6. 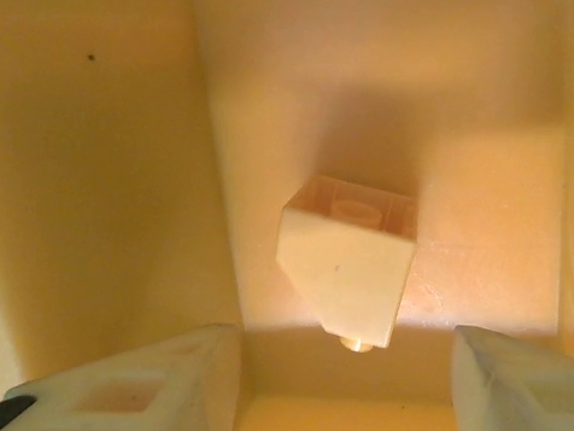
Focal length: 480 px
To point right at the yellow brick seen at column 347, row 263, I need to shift 0.0 centimeters to the right and 0.7 centimeters up.
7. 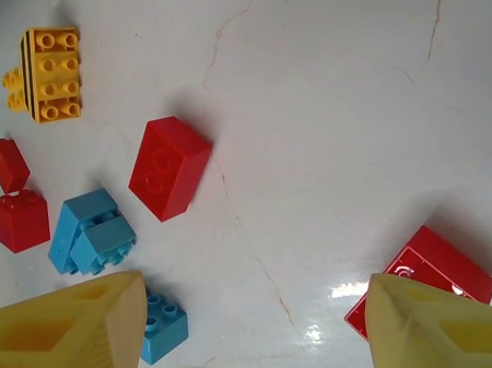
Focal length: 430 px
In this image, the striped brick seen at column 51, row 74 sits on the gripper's left.
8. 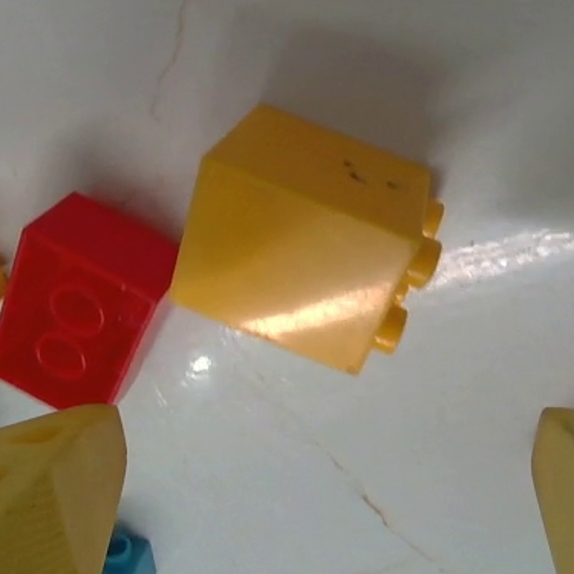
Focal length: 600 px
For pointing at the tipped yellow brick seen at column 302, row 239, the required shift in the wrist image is up.
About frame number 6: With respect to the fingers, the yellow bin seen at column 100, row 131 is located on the left.
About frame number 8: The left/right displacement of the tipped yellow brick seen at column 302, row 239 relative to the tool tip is 0.5 centimeters to the left.
